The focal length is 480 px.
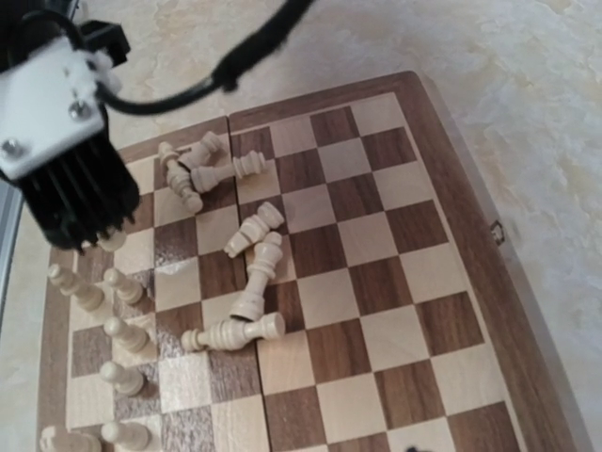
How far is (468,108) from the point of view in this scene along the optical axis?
34.4 cm

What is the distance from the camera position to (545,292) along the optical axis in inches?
10.36

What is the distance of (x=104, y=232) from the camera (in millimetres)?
150

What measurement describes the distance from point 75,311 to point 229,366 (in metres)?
0.116

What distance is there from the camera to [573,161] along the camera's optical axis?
303 millimetres

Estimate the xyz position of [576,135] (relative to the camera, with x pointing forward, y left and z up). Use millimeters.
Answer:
(313, -201, 66)

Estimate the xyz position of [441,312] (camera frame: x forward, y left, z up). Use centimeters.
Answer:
(24.6, -7.7, -4.5)

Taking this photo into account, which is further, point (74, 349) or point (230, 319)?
point (74, 349)

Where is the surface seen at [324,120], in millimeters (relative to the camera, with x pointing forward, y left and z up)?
(331, -20, 74)

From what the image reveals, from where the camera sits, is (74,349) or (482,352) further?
(74,349)

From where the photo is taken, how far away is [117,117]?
0.421 metres

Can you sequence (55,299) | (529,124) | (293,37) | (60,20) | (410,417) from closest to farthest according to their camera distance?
1. (60,20)
2. (410,417)
3. (55,299)
4. (529,124)
5. (293,37)

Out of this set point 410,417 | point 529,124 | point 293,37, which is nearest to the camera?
point 410,417

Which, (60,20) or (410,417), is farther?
(410,417)

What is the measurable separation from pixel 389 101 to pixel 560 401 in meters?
0.221

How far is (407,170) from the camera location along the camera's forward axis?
0.971ft

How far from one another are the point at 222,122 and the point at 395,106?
0.126 metres

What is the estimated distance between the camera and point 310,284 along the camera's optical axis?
0.882 ft

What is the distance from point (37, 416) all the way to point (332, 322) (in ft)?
0.618

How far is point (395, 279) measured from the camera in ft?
0.855

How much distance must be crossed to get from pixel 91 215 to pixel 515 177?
26.9 centimetres

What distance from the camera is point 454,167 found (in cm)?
29.1

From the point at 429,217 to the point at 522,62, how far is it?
0.609 ft
